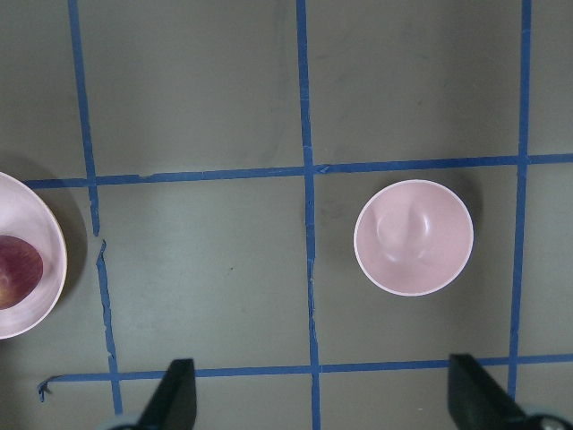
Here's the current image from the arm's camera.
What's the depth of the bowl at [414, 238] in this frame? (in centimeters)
46 cm.
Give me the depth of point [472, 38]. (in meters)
0.43 m.
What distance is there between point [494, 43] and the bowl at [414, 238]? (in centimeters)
22 cm.
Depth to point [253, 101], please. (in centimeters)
45 cm.
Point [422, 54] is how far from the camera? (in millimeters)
437 mm.
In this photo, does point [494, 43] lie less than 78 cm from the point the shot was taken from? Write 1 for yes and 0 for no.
1
